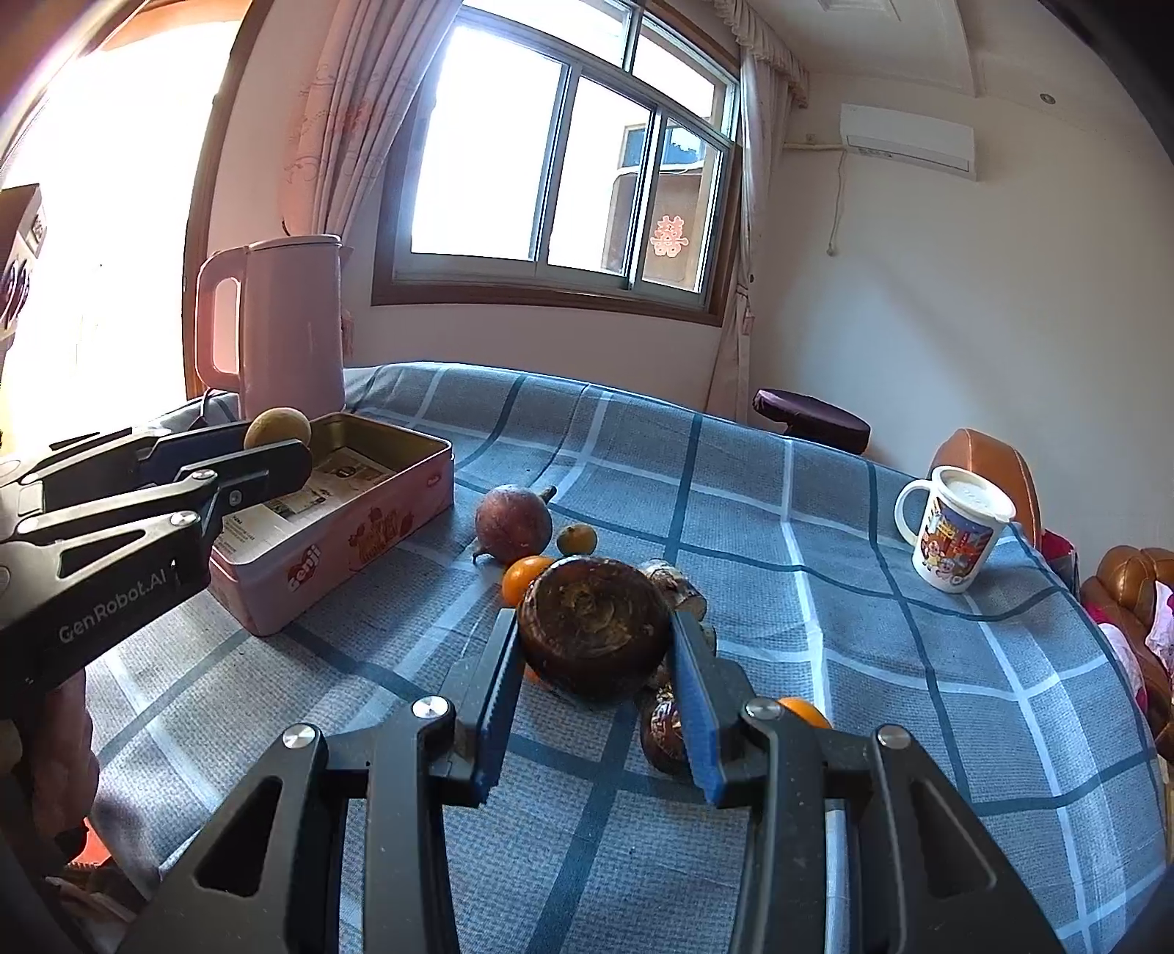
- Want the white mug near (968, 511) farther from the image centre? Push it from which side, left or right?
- left
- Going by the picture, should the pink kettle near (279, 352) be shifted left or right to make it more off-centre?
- left
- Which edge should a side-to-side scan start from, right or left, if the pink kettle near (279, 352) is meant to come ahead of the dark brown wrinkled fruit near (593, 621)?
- left
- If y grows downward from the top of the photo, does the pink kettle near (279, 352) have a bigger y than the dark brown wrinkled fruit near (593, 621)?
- no
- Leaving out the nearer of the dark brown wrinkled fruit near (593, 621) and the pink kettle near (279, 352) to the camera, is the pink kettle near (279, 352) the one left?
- yes
